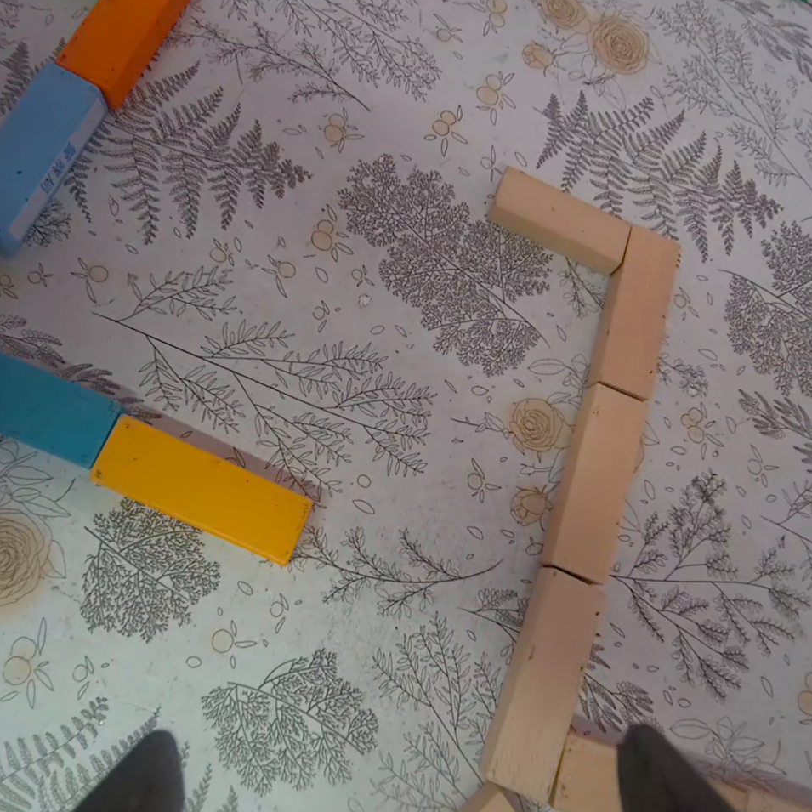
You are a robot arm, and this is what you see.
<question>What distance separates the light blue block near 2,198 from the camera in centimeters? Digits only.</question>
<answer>25.8</answer>
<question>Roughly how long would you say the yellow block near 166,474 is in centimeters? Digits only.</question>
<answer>9.1</answer>
